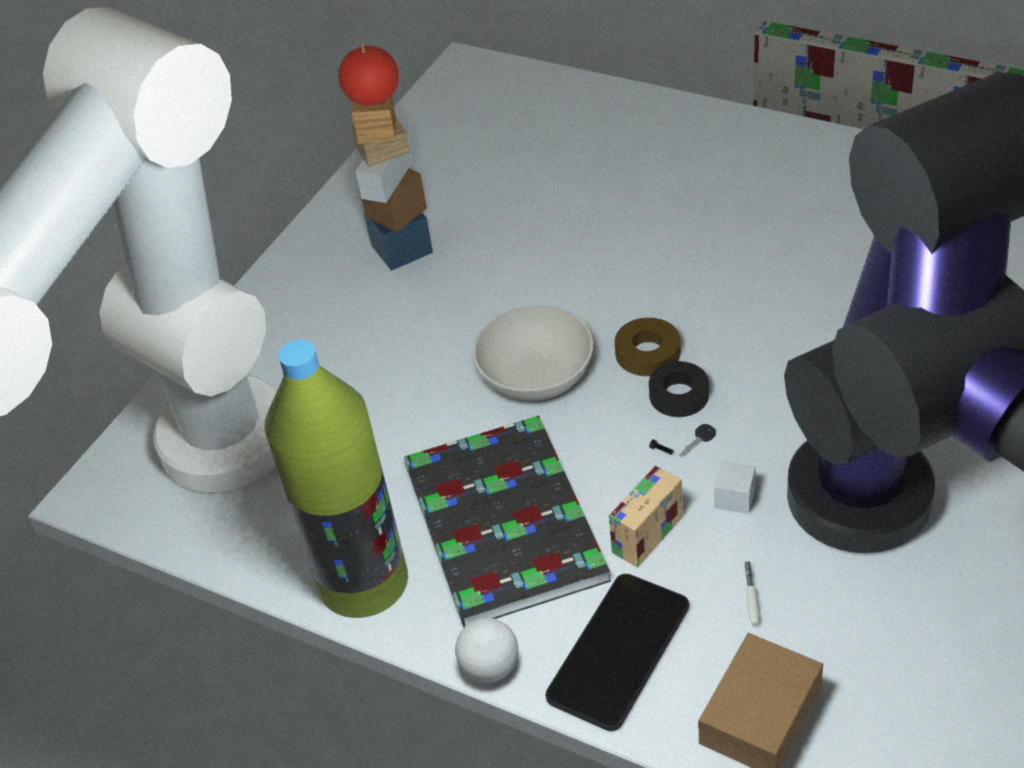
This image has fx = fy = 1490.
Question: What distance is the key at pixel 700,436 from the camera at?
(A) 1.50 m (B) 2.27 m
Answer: (A)

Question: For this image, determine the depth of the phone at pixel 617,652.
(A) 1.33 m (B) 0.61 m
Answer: (A)

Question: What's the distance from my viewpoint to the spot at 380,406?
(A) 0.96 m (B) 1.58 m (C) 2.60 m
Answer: (B)

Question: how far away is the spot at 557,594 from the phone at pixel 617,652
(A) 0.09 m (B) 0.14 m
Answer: (A)

